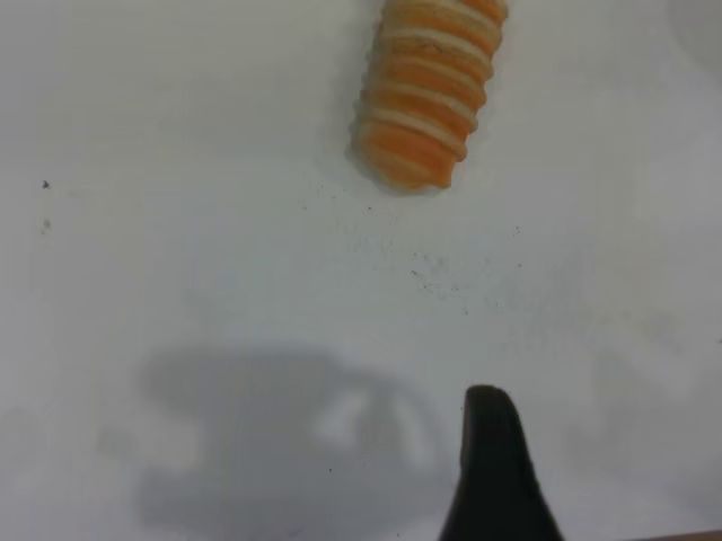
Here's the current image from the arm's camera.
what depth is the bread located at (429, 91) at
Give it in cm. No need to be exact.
30
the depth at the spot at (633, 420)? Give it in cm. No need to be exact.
35
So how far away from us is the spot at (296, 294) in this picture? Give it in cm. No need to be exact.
34
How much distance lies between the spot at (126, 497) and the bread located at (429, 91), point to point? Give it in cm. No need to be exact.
22
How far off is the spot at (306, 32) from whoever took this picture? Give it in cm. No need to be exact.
36
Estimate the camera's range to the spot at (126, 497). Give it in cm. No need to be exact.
31
